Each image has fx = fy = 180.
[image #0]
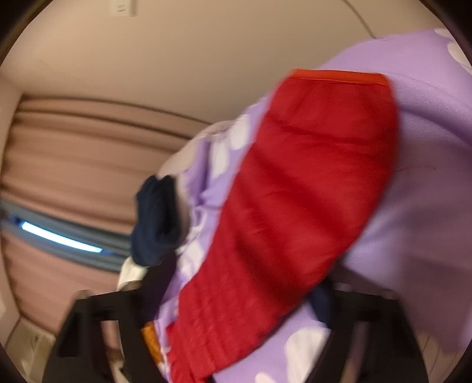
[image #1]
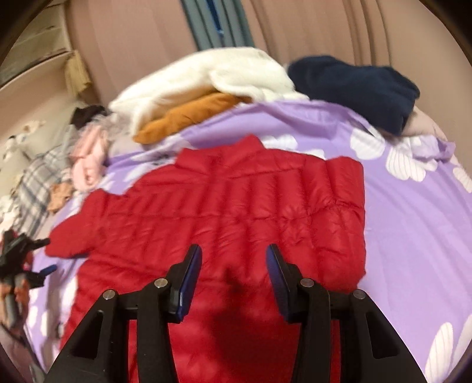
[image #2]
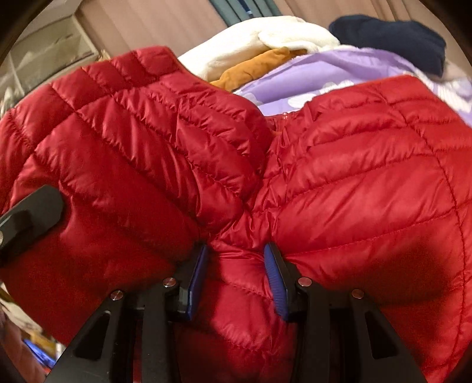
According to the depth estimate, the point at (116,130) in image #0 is 1077 millimeters from the camera.
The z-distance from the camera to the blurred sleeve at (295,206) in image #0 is 107 millimeters.
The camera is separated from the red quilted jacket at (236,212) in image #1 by 214 millimeters.
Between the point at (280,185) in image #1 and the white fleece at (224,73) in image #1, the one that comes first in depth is the point at (280,185) in image #1.
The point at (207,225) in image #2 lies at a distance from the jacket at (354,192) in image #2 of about 94 millimeters.
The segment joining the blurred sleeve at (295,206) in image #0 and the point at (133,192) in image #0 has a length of 1338 millimeters.
